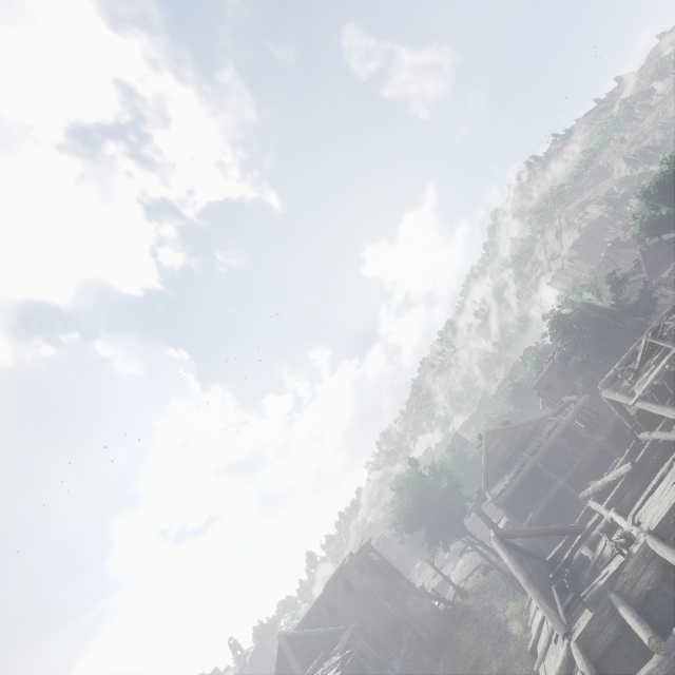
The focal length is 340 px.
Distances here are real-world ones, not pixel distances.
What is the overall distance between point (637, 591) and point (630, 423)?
9.93m

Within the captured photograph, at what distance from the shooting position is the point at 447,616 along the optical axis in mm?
32094

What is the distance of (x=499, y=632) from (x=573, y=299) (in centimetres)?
2796

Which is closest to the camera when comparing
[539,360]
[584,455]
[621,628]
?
[621,628]

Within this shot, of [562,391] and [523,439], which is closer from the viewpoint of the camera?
[523,439]

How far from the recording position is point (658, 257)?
138 ft

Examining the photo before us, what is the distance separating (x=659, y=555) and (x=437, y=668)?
18464 mm

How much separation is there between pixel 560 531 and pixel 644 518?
542 centimetres

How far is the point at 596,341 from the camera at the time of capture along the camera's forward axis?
3228 cm

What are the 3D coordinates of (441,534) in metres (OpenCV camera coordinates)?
(11.52, 21.82, 37.44)

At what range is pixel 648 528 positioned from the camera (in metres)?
11.7

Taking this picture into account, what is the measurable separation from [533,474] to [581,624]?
61.9 ft

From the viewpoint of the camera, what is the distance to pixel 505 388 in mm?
76562

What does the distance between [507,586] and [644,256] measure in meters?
42.0

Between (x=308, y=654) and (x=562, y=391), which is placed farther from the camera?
(x=562, y=391)

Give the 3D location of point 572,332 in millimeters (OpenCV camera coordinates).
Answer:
(23076, -467, 33188)

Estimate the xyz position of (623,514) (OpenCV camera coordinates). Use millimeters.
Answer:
(13986, 8629, 16484)

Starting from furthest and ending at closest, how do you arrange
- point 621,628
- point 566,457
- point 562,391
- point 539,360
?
1. point 539,360
2. point 562,391
3. point 566,457
4. point 621,628

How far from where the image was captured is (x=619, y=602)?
10.8 m

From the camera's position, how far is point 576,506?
88.0 feet

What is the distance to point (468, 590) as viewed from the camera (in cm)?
3550

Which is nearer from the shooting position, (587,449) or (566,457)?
(587,449)

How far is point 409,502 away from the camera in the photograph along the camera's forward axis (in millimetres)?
39594
